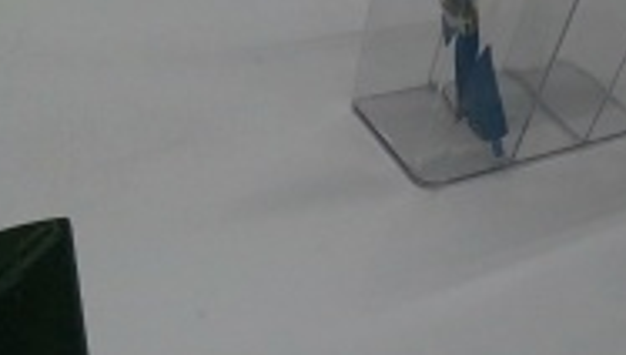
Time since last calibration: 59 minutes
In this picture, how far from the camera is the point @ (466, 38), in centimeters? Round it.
About 24cm
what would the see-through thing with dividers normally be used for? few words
Storing small items
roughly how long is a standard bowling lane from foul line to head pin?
It's about 18.3 metres, or 60 feet.
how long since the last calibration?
It has been 59 minutes since the last calibration.
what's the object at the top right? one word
Organizer
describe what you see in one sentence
A clear plastic organizer with a blue item inside stands on a white surface, with part of a dark green object at the lower left.
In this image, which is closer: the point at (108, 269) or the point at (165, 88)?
The point at (108, 269)
